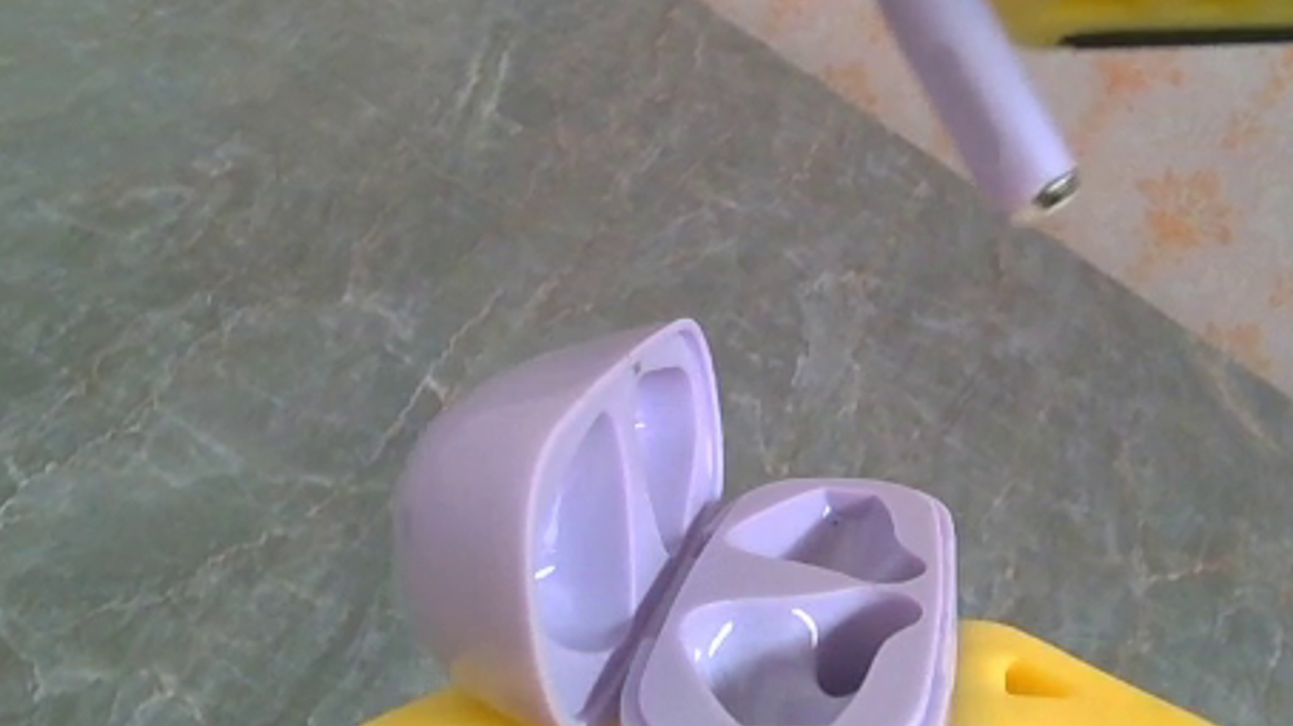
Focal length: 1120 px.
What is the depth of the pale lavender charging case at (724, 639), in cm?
7.2
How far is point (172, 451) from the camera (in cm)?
30.7
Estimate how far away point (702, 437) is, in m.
0.101
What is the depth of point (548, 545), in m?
0.068
